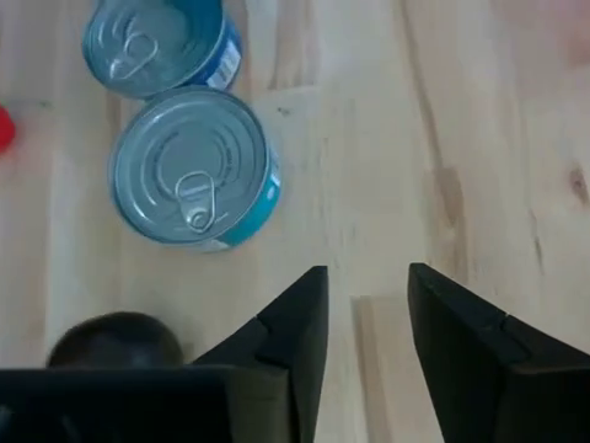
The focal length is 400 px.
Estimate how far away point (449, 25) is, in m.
0.239
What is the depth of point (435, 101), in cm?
22.9
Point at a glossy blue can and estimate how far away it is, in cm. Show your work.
Position in the image: (161, 43)
Endpoints: (82, 49), (241, 49)
Apparent size = 241 - 82 = 159 px
True size ≈ 8.9 cm
Distance = focal length · true size / apparent size = 400 · 8.9 / 159 = 22.4 cm
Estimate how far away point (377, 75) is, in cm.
23.7
